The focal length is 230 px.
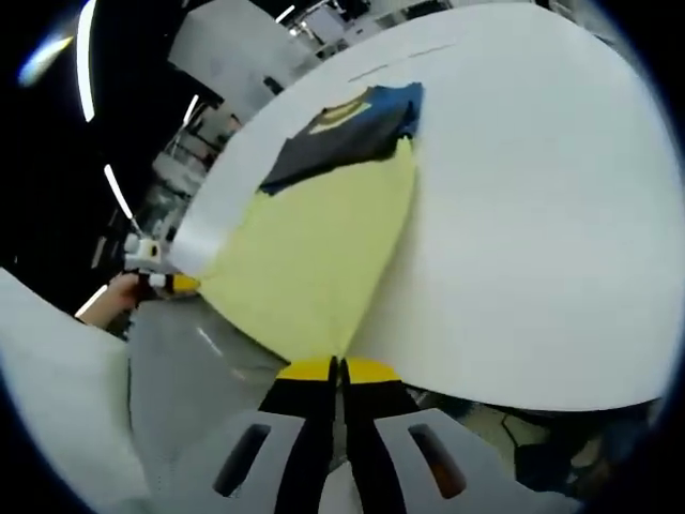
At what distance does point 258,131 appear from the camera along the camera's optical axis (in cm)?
86.9

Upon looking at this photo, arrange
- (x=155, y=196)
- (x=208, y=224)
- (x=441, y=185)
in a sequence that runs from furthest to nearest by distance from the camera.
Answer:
(x=155, y=196)
(x=208, y=224)
(x=441, y=185)

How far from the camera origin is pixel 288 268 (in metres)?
0.256

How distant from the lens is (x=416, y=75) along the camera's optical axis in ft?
0.927

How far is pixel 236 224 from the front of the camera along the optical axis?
0.475 m

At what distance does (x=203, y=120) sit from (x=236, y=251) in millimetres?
5461

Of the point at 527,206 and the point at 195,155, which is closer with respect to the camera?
the point at 527,206

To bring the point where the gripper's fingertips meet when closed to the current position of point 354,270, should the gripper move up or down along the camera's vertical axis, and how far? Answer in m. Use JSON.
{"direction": "up", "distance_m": 0.044}

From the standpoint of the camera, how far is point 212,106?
268.8 centimetres

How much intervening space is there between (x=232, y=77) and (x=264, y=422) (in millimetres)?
3536

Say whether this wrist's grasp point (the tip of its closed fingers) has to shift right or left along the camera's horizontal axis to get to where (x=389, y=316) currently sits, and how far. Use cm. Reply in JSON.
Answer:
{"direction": "right", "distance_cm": 2.7}

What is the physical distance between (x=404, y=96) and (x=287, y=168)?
23.3cm

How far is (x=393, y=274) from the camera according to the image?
17.8 centimetres

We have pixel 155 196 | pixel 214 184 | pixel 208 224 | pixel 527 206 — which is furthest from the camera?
pixel 155 196

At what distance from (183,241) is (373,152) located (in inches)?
45.74

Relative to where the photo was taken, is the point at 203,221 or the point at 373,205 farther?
the point at 203,221

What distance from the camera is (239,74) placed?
6.730 ft

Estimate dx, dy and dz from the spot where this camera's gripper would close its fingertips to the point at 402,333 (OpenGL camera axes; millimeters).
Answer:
(35, 0, -26)

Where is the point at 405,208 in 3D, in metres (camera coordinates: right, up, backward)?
(0.057, 0.043, -0.188)

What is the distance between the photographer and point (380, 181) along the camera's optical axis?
0.221 meters

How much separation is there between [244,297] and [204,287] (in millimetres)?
130

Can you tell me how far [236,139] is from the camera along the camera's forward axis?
133.4cm

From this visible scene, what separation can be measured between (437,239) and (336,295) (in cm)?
9.8

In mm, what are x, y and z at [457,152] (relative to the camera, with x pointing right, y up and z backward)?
(114, 101, -180)

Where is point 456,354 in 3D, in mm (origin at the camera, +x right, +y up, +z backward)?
(76, -63, -123)

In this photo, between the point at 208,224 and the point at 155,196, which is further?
the point at 155,196

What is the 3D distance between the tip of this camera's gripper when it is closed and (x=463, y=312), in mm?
74
